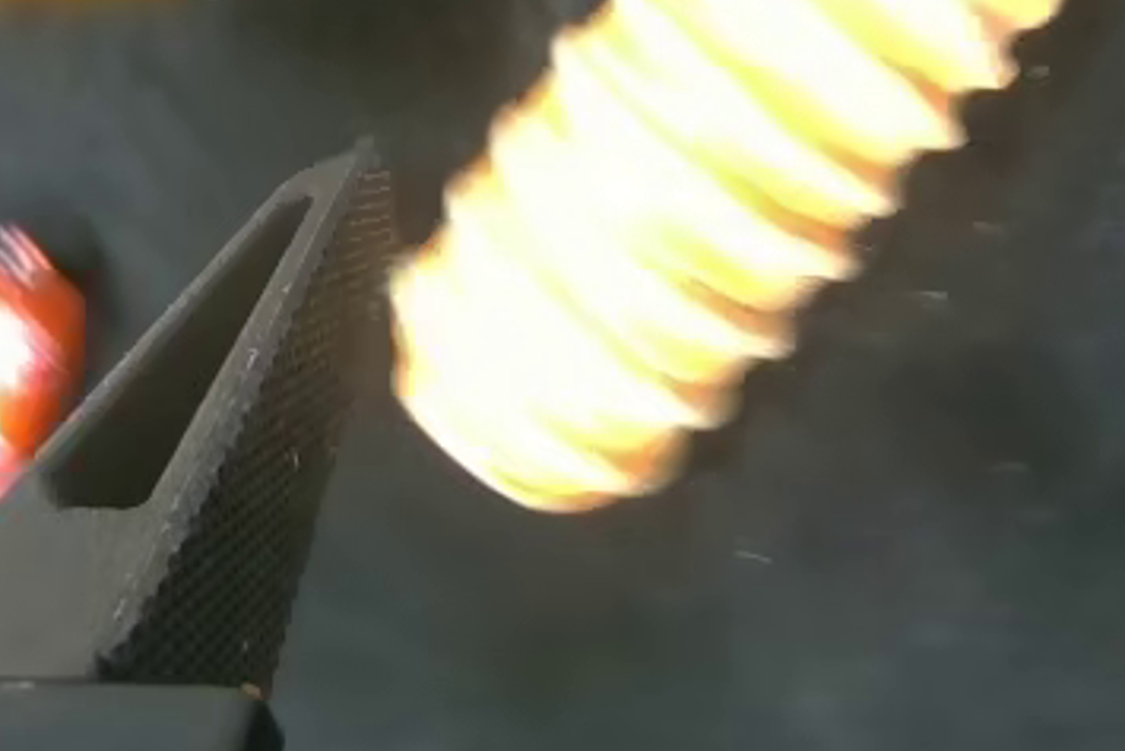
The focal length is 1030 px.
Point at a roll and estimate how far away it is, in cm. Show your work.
Pixel: (730, 134)
Edge pixels: (583, 22), (854, 247)
Apparent size = sqrt((854 - 583)**2 + (247 - 22)**2) = 352 px
Actual size ~ 6.0 cm
Distance = focal length * actual size / apparent size = 1030 * 6.0 / 352 = 17.6 cm
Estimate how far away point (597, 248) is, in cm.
17.1
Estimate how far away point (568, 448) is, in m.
0.183
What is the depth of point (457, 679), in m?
0.245
